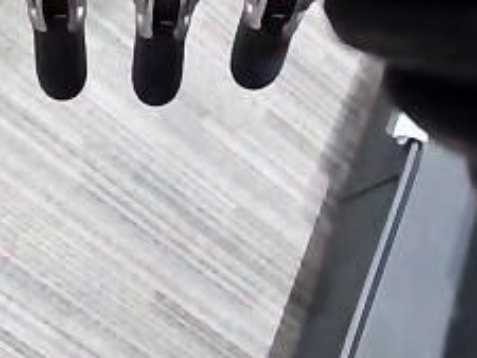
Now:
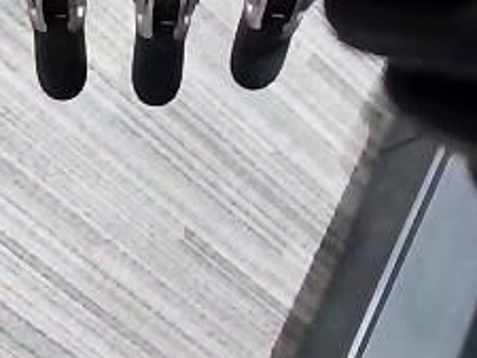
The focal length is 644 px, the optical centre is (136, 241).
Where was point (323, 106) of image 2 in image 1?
[282, 160]
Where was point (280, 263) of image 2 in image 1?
[251, 319]
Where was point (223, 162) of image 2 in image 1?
[190, 222]
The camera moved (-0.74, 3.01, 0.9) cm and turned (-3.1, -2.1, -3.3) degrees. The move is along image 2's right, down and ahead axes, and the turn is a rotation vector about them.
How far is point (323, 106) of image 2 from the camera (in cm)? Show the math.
In image 1: (282, 160)
Lens distortion: small
Corrected for the turn = (282, 160) rotated by (3.1, 2.1, 3.3) degrees = (314, 133)
Shift in y = 133 - 106 = 27 px
Pixels from centre = 133 - 241 = -108 px
Depth = (focal length * move down - pixels from centre * move ahead) / shift = (644 * 3.01 - (-108) * 0.9) / 27 = (1938.44 - (-97.2)) / 27 = 2035.64 / 27 = 75.4 cm
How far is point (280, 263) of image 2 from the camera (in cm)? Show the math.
In image 1: (251, 319)
Lens distortion: small
Corrected for the turn = (251, 319) rotated by (3.1, 2.1, 3.3) degrees = (271, 291)
Shift in y = 291 - 263 = 28 px
Pixels from centre = 291 - 241 = 50 px
Depth = (focal length * move down - pixels from centre * move ahead) / shift = (644 * 3.01 - 50 * 0.9) / 28 = (1938.44 - 45) / 28 = 1893.44 / 28 = 67.6 cm
